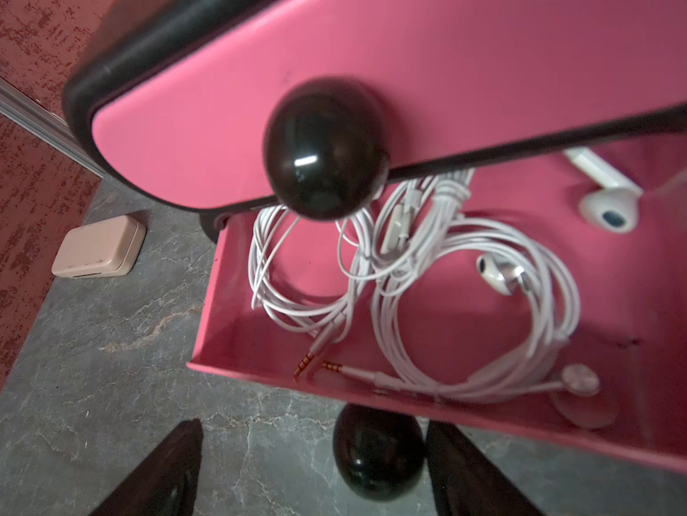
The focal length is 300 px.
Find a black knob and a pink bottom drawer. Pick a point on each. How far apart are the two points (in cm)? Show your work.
Black knob: at (325, 149), depth ≈ 6.3 cm
Pink bottom drawer: at (661, 332), depth ≈ 9.9 cm
Offset in the image plane ≈ 11.9 cm
Depth offset = 9.9 − 6.3 = 3.6 cm
Straight-line distance = √(offset in the image plane² + depth offset²) = √(11.9² + 3.6²) = 12.4 cm
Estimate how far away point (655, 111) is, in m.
0.07
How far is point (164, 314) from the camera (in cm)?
32.5
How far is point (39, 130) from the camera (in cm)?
52.7
